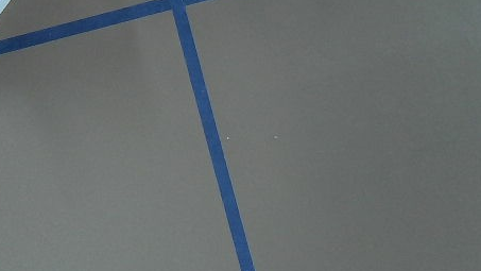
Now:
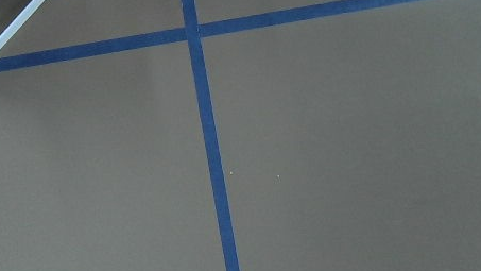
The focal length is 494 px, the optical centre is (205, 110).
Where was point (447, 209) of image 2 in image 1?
[448, 156]
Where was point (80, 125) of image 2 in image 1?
[71, 105]
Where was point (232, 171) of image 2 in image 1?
[228, 138]
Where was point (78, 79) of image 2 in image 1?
[65, 58]
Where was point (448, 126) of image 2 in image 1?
[442, 73]
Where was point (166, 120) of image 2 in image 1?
[157, 92]
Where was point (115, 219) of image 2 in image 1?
[115, 196]
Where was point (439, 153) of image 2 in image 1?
[434, 101]
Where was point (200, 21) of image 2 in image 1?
out of view
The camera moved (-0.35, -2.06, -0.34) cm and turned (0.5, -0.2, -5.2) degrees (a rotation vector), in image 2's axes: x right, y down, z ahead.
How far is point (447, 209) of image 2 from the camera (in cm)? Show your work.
In image 1: (448, 156)
Lens distortion: small
Corrected for the turn = (448, 156) rotated by (-0.5, 0.2, 5.2) degrees = (445, 182)
Disparity in y = 182 - 209 = -27 px
Pixels from centre = 182 - 110 = 72 px
Depth = (focal length · move down - pixels from centre · move ahead) / disparity = (494 · (-2.06) - 72 · (-0.34)) / (-27) = (-1017.64 - (-24.48)) / (-27) = -993.16 / (-27) = 36.8 cm
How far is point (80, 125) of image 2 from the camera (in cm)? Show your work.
In image 1: (71, 105)
Lens distortion: small
Corrected for the turn = (71, 105) rotated by (-0.5, 0.2, 5.2) degrees = (74, 97)
Disparity in y = 97 - 125 = -28 px
Pixels from centre = 97 - 110 = -13 px
Depth = (focal length · move down - pixels from centre · move ahead) / disparity = (494 · (-2.06) - (-13) · (-0.34)) / (-28) = (-1017.64 - 4.42) / (-28) = -1022.06 / (-28) = 36.5 cm
